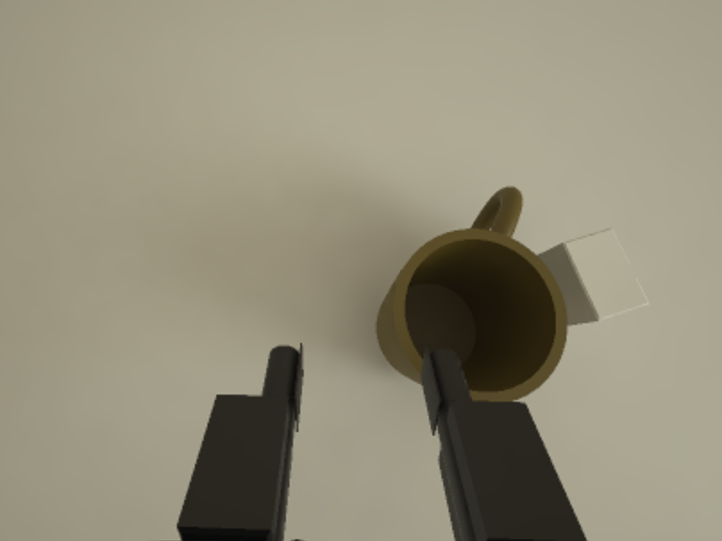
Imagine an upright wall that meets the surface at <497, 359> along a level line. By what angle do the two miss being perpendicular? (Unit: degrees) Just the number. 86
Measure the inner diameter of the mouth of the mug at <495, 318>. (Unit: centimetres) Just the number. 6.3
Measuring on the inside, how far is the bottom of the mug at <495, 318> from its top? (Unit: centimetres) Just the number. 7.4
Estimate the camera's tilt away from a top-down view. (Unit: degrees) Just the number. 15
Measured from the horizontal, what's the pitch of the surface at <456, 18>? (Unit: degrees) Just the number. 0
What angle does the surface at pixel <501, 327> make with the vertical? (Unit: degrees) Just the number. 5
